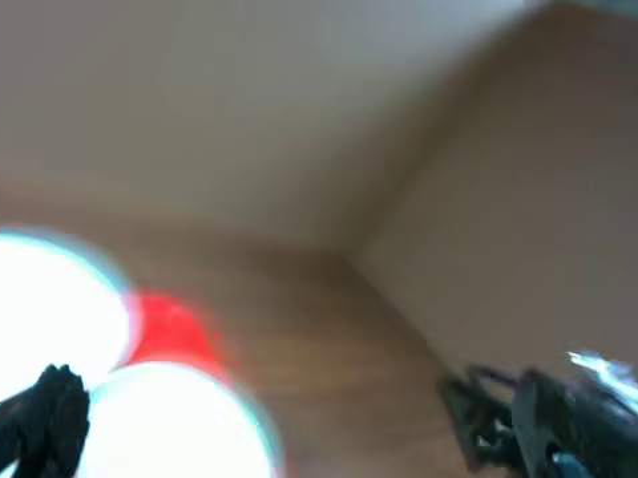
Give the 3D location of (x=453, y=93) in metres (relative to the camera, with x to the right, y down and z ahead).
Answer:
(0.296, -0.320, 0.962)

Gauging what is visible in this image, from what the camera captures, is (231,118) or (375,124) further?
(375,124)

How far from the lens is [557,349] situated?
798mm

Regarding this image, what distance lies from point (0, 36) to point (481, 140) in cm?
86.6

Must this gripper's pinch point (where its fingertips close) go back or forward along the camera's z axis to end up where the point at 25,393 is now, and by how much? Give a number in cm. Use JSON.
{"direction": "back", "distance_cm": 1.9}

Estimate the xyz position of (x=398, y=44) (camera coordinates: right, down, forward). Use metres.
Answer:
(0.141, -0.350, 0.780)

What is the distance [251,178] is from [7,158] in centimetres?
38.1

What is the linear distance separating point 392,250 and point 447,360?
287 millimetres

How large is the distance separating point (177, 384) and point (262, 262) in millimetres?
408

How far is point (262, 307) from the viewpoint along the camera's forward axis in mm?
689

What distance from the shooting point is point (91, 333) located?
0.410 metres

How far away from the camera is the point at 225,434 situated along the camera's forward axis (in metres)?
0.434

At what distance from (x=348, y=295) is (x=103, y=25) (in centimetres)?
67.4

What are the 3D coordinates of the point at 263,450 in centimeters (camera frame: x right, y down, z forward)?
(-5.8, 22.2, 44.6)

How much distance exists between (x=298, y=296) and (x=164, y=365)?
37.0cm

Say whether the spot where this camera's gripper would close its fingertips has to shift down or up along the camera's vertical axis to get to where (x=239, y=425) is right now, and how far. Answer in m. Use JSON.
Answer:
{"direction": "down", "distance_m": 0.161}

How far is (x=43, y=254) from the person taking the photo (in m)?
0.423

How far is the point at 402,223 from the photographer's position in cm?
106.6

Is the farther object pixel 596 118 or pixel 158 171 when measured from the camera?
pixel 596 118

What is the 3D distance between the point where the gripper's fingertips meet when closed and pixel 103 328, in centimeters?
38.7

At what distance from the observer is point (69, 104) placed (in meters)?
0.538

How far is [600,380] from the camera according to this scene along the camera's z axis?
1.178 feet

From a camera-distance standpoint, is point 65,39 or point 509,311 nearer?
point 65,39

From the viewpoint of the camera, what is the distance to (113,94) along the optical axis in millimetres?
562

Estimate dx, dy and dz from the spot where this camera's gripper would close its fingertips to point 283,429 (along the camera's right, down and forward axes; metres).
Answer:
(-0.036, 0.186, 0.399)

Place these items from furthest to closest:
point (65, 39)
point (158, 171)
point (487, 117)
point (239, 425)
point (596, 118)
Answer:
point (487, 117)
point (596, 118)
point (158, 171)
point (65, 39)
point (239, 425)

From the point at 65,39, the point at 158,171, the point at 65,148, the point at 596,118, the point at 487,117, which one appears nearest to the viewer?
the point at 65,39
